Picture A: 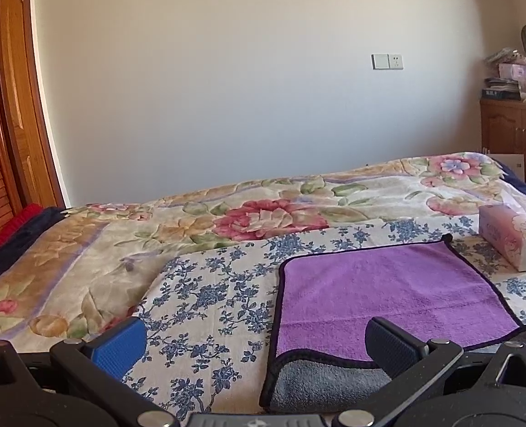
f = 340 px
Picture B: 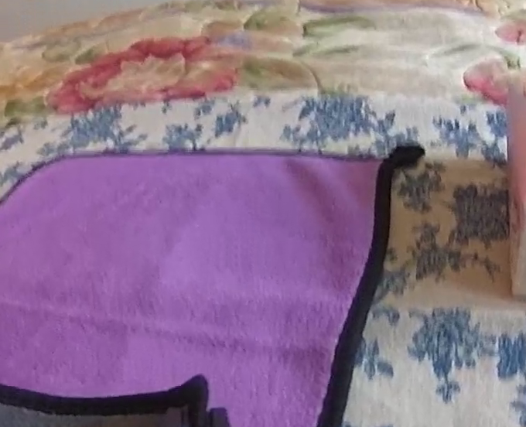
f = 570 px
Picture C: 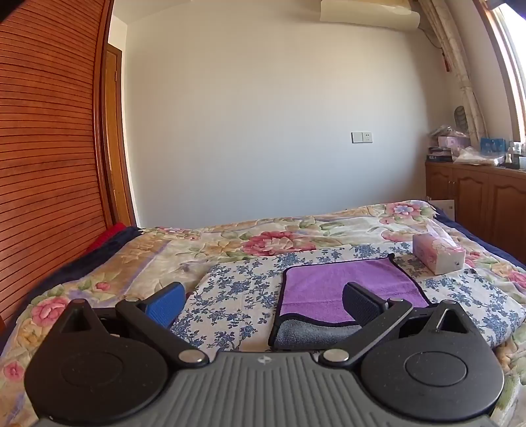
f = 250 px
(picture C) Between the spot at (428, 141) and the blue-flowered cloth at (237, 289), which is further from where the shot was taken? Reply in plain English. The spot at (428, 141) is further away.
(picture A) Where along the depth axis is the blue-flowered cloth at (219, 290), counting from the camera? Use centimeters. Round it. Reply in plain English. 50 cm, roughly.
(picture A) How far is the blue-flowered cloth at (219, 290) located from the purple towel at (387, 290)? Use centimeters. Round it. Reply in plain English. Estimated: 24 cm.
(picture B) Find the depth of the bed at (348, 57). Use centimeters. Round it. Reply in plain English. 66 cm from the camera.
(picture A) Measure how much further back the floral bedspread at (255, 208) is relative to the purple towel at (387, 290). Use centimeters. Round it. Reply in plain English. The floral bedspread at (255, 208) sits 48 cm further back.
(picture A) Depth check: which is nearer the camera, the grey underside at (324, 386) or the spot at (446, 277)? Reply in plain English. Closer: the grey underside at (324, 386)
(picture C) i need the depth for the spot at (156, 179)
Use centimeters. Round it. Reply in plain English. Roughly 190 cm.
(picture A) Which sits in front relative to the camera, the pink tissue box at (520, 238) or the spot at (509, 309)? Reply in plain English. The spot at (509, 309) is closest.
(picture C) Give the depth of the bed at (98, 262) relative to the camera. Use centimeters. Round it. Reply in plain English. Approximately 68 cm.
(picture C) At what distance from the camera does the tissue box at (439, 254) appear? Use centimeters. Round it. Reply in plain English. About 46 cm from the camera.
